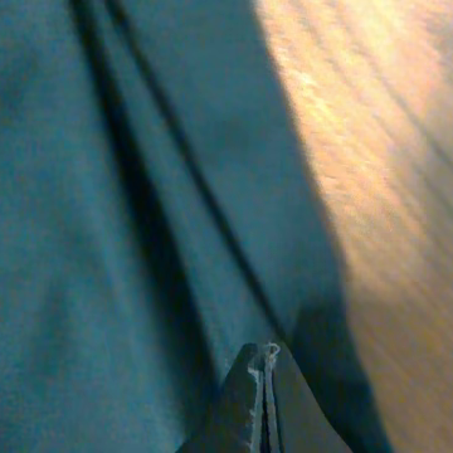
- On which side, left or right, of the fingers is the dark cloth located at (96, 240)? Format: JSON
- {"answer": "left"}
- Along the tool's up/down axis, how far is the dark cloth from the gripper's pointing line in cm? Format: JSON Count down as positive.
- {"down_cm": -1.3}
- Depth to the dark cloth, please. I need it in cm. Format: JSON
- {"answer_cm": 12.9}
